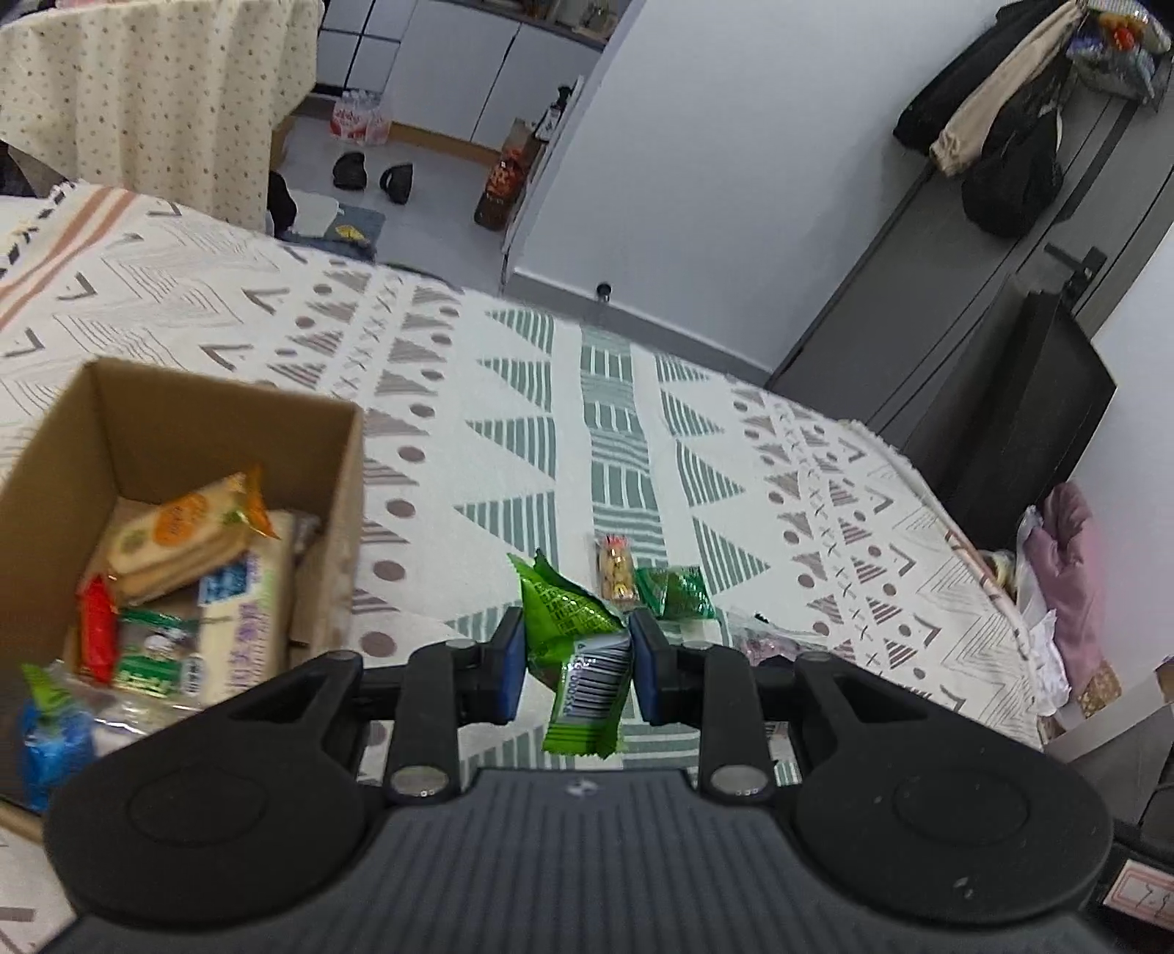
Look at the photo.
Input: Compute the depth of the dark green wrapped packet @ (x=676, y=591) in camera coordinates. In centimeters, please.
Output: 33 centimeters, roughly.
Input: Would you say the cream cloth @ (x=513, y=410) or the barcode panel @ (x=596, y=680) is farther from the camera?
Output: The farther one is the cream cloth.
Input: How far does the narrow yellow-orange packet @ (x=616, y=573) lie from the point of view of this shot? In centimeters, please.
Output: Around 35 centimeters.
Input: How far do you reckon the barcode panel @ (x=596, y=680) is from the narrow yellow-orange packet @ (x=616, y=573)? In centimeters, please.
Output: Estimated: 22 centimeters.
